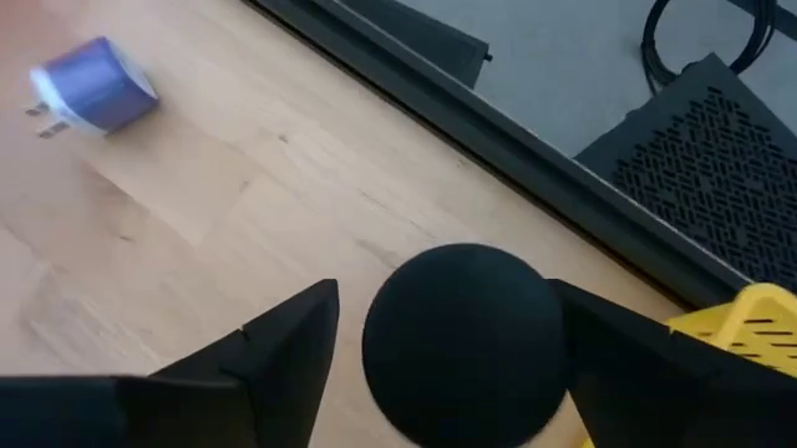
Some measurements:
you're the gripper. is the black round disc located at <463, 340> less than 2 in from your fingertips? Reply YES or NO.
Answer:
YES
